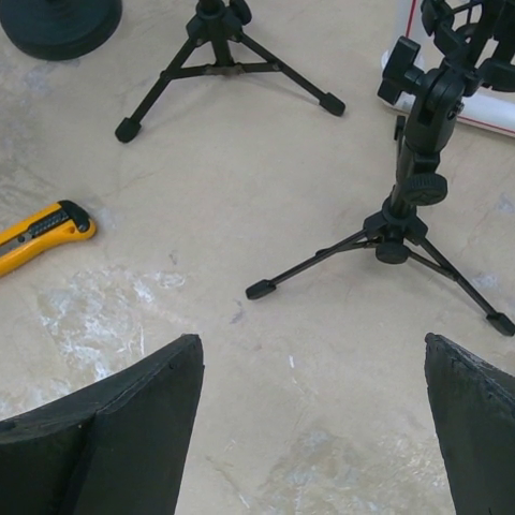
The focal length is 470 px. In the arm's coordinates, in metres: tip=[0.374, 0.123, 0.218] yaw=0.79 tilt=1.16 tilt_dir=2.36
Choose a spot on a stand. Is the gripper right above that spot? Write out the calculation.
Stand: pixel (218, 21)
Spot straight below the gripper: (319, 394)
Error right in the picture ≈ -0.075 m
Error up in the picture ≈ 0.268 m
Picture right, in the arm's axes = (cos(yaw), sin(yaw)) = (cos(0.79), sin(0.79)) = (0.704, 0.710)
Picture up, in the arm's axes = (-sin(yaw), cos(yaw)) = (-0.710, 0.704)
Move = error right × picture right + error up × picture up = -0.075 × (0.704, 0.710) + 0.268 × (-0.710, 0.704) = (-0.243, 0.135) m
Target = tip + move = (0.374, 0.123) + (-0.243, 0.135) = (0.131, 0.258) m
Length of the move = √((-0.243)² + 0.135²) = 0.278 m
Lined up (within 0.02 m)? 0.278 ≥ 0.02, so no
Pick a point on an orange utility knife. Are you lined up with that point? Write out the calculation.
Orange utility knife: pixel (62, 224)
Spot straight below the gripper: (319, 394)
Error right in the picture ≈ -0.200 m
Error up in the picture ≈ 0.127 m
Picture right, in the arm's axes = (cos(yaw), sin(yaw)) = (cos(0.79), sin(0.79)) = (0.704, 0.710)
Picture up, in the arm's axes = (-sin(yaw), cos(yaw)) = (-0.710, 0.704)
Move = error right × picture right + error up × picture up = -0.200 × (0.704, 0.710) + 0.127 × (-0.710, 0.704) = (-0.231, -0.053) m
Target = tip + move = (0.374, 0.123) + (-0.231, -0.053) = (0.143, 0.070) m
Length of the move = √((-0.231)² + (-0.053)²) = 0.237 m
Lined up (within 0.02 m)? 0.237 ≥ 0.02, so no
